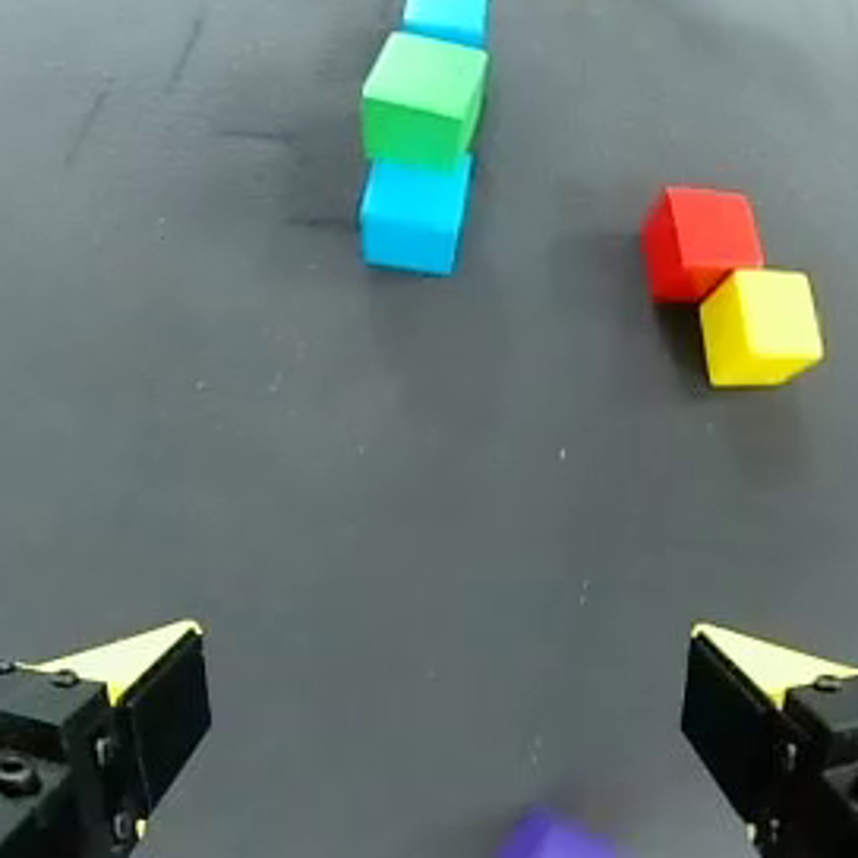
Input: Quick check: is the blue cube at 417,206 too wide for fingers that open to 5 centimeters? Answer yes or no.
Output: No
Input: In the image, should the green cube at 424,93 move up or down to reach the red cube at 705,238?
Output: Down
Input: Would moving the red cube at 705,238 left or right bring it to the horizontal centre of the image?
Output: Left
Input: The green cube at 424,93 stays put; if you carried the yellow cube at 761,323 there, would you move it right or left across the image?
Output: Left
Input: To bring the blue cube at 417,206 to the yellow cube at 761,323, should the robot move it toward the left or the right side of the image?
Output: Right
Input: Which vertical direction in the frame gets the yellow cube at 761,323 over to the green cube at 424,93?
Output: Up
